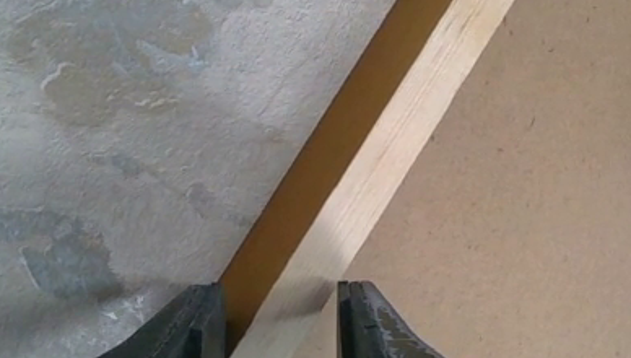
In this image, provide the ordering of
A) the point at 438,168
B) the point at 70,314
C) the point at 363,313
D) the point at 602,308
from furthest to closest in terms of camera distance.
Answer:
the point at 602,308 → the point at 438,168 → the point at 70,314 → the point at 363,313

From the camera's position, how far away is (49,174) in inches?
5.42

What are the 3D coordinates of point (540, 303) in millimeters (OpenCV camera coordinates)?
(66, 36, 204)

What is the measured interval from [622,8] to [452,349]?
10.3 cm

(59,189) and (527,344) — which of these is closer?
(59,189)

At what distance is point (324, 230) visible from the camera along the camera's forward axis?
0.151 m

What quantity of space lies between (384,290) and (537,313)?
2.28 inches

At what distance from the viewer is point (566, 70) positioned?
185 millimetres

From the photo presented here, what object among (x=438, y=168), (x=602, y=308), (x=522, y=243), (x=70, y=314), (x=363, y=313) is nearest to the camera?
(x=363, y=313)

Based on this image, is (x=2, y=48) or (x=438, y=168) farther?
(x=438, y=168)

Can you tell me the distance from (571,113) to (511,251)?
0.041 metres

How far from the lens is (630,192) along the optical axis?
0.211m

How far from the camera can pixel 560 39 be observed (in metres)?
0.181

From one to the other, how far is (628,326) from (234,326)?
0.144 metres

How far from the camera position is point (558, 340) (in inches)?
8.38

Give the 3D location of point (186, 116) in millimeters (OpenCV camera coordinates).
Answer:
(-27, -13, 149)

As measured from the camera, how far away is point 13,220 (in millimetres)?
137

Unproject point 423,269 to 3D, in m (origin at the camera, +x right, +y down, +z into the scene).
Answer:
(0.028, 0.023, 0.178)

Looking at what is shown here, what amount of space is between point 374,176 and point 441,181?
28mm

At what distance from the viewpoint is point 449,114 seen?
170 millimetres

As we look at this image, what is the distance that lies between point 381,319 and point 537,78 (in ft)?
0.305

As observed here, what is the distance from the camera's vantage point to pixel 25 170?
135 mm

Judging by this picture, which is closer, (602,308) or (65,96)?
(65,96)
